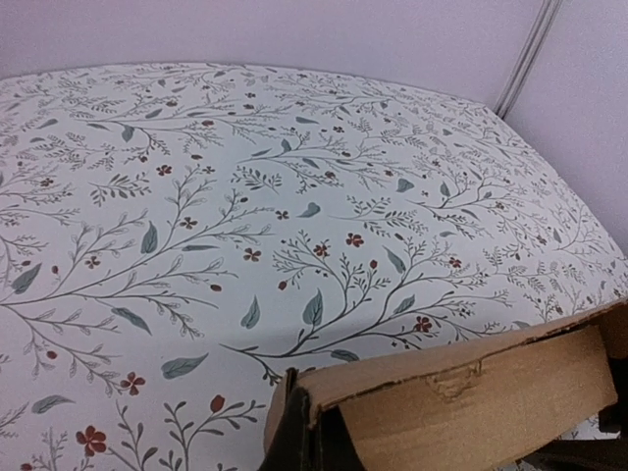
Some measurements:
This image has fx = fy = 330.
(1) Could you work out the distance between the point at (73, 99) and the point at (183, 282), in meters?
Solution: Roughly 0.368m in a straight line.
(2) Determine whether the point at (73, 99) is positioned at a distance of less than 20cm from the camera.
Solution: No.
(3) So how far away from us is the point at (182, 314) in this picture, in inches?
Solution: Maybe 8.3in.
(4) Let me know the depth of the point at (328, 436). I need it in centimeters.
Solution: About 6.7cm from the camera.
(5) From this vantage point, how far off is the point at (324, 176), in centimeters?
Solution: Looks like 35.4cm.
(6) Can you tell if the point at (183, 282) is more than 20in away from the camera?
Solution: No.
